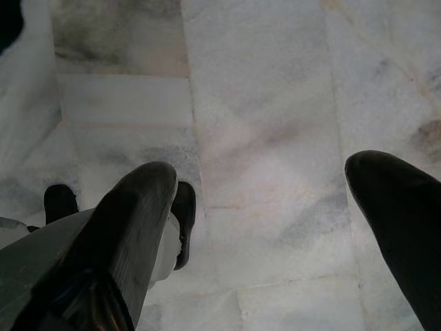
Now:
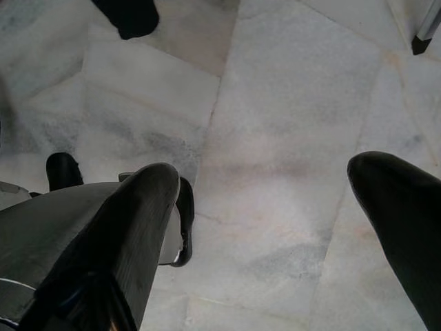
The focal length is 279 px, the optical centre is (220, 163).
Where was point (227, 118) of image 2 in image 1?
[207, 110]
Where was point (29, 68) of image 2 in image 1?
[15, 134]
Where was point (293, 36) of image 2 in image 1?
[238, 18]
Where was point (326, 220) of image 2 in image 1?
[334, 167]
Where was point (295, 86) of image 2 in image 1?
[257, 59]
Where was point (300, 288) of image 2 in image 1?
[337, 241]
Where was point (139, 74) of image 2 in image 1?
[115, 102]
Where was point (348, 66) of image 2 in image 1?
[296, 25]
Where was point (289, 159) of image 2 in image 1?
[277, 126]
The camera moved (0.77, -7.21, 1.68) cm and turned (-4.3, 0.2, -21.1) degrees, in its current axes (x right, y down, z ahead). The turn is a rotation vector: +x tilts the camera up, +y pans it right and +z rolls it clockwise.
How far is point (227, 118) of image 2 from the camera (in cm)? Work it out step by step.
Match in image 1: (207, 110)
Lens distortion: small
Corrected for the turn = (207, 110) rotated by (4.3, -0.2, 21.1) degrees = (230, 87)
Disparity in y = 87 − 118 = -31 px
Pixels from centre = 87 − 163 = -76 px
Depth = (focal length × move down − pixels from centre × move ahead) ÷ disparity = (279 × (-7.21) − (-76) × 1.68) ÷ (-31) = (-2011.59 − (-127.68)) ÷ (-31) = -1883.91 ÷ (-31) = 60.8 cm
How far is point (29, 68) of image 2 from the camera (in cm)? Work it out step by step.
Match in image 1: (15, 134)
Lens distortion: small
Corrected for the turn = (15, 134) rotated by (4.3, -0.2, 21.1) degrees = (38, 39)
Disparity in y = 39 − 68 = -29 px
Pixels from centre = 39 − 163 = -124 px
Depth = (focal length × move down − pixels from centre × move ahead) ÷ disparity = (279 × (-7.21) − (-124) × 1.68) ÷ (-29) = (-2011.59 − (-208.32)) ÷ (-29) = -1803.27 ÷ (-29) = 62.2 cm
